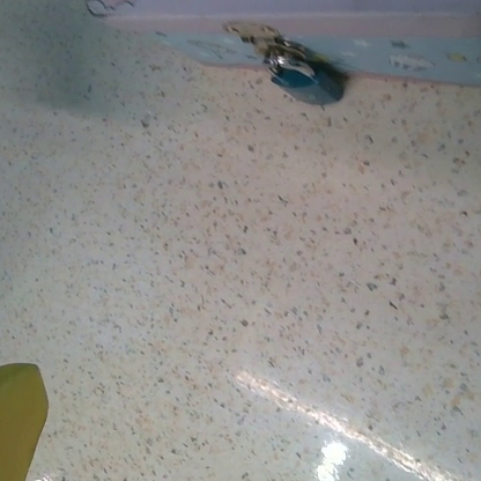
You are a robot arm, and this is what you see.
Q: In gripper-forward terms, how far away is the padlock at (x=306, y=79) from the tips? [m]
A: 0.127m
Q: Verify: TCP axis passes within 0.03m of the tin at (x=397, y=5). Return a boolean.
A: False
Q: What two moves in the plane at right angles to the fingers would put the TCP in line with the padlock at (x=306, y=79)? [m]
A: 0.018m to the right, 0.040m up
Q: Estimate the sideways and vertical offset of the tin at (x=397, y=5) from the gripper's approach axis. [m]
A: 0.036m to the right, 0.070m up
